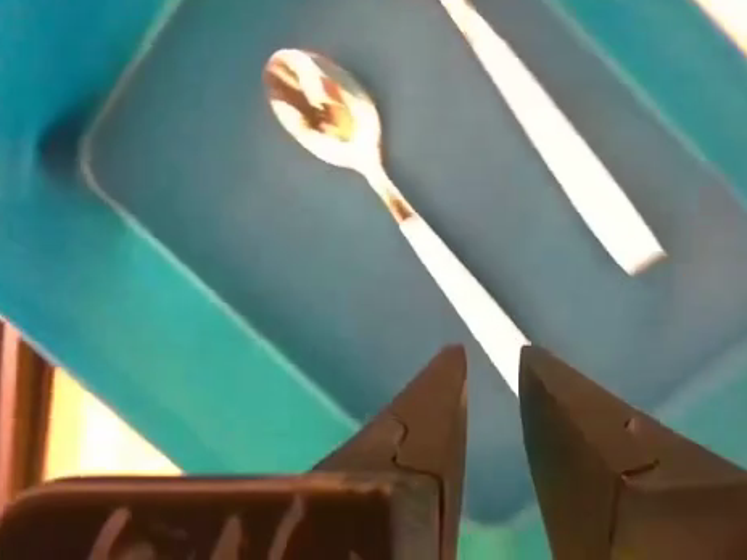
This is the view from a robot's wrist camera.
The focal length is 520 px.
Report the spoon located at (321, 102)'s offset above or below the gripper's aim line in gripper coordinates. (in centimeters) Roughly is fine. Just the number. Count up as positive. 5
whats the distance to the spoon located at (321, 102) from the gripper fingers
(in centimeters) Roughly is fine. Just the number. 12
